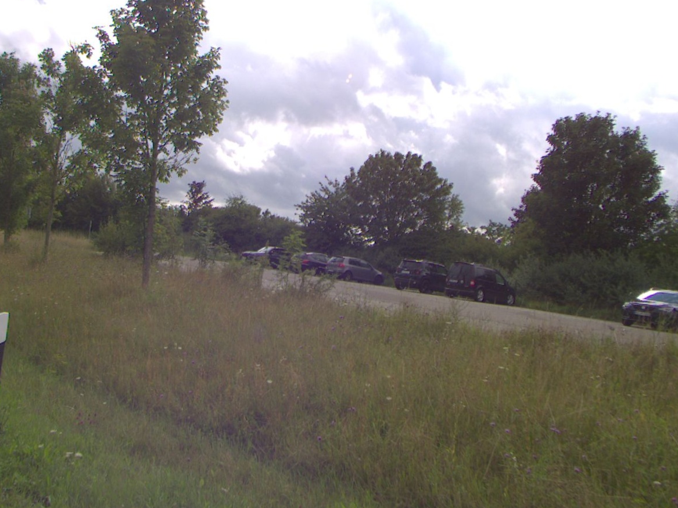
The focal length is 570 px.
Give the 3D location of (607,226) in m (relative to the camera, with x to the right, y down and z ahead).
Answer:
(14.46, -1.41, 33.35)

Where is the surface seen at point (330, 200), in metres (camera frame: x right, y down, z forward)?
(-0.81, -4.25, 47.94)

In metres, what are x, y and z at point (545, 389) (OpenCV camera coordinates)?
(1.97, 1.27, 5.84)

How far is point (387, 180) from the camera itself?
143 feet

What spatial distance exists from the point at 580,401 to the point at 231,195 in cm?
5102

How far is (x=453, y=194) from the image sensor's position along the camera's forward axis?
4468cm

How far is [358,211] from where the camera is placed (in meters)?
44.5

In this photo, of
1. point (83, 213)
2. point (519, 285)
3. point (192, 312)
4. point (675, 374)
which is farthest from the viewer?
point (83, 213)

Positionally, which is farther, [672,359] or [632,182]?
[632,182]

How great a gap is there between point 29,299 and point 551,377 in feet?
27.9

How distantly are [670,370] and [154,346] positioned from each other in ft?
20.7

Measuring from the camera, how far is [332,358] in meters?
7.14

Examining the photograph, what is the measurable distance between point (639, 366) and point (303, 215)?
42.8 metres

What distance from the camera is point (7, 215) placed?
69.1 feet

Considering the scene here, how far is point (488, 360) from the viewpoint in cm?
736

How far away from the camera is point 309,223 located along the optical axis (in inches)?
1996

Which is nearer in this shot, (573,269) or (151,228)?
(151,228)

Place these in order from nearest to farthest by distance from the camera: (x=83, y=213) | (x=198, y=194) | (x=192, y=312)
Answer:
(x=192, y=312), (x=83, y=213), (x=198, y=194)

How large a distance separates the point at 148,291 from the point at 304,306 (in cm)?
344

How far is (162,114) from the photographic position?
10893 mm

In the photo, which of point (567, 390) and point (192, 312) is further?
point (192, 312)

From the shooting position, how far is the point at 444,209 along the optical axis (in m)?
43.1

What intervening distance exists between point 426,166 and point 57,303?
128 ft
